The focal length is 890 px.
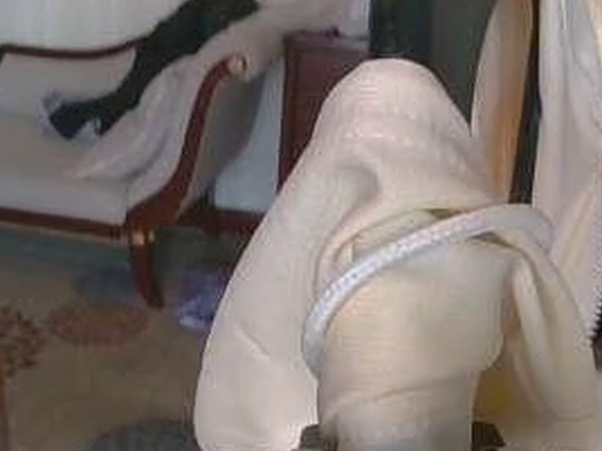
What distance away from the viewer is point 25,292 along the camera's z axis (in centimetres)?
294.2

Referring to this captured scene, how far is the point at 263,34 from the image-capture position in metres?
2.714

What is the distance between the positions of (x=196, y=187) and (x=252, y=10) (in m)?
0.751

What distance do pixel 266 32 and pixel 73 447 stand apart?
1342mm

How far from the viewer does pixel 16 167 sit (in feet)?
9.637

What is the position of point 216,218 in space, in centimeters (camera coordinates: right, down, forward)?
(-32.7, -2.5, 351.7)

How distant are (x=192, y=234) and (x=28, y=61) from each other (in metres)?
0.901

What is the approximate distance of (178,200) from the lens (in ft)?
9.053

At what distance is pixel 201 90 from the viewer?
2.619 metres

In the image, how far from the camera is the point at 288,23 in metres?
2.878

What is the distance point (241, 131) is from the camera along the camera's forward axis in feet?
10.178

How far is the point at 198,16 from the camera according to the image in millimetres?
3043

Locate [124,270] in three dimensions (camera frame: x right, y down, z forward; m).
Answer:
(-0.613, 0.159, 3.133)

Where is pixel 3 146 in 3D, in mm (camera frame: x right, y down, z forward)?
(-1020, -269, 3099)

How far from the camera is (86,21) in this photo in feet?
11.190
